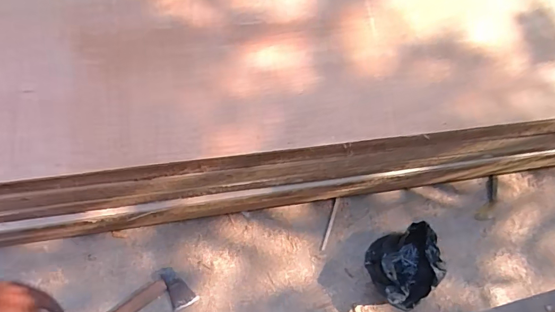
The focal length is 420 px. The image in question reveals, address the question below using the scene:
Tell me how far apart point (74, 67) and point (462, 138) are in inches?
27.92

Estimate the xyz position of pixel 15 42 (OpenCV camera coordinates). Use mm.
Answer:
(-473, -203, 773)

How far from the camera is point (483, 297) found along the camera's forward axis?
1.043 m

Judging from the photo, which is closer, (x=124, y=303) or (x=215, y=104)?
(x=215, y=104)

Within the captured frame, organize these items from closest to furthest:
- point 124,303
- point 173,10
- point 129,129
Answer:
point 129,129, point 173,10, point 124,303

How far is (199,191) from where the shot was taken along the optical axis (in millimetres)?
853

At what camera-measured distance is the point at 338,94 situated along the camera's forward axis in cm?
74.7

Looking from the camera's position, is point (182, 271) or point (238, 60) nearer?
point (238, 60)

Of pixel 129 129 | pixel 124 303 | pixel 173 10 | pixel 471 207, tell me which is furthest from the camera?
pixel 471 207

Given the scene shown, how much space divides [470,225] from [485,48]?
51.0cm

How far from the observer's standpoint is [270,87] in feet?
2.469

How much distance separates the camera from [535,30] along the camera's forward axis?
2.613ft

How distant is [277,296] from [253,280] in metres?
0.068

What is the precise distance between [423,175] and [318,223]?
27.9 cm

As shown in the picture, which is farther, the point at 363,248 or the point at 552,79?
the point at 363,248

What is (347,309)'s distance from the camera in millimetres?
1009

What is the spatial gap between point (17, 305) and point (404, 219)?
0.861m

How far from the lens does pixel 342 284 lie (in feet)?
3.363

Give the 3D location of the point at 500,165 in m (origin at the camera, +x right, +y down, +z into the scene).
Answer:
(0.519, 0.023, 0.988)

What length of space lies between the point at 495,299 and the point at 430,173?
14.89 inches

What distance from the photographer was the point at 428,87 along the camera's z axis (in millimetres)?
758

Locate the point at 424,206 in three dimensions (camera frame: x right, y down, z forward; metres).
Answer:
(0.384, 0.132, 1.103)

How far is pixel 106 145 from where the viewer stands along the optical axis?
706 millimetres
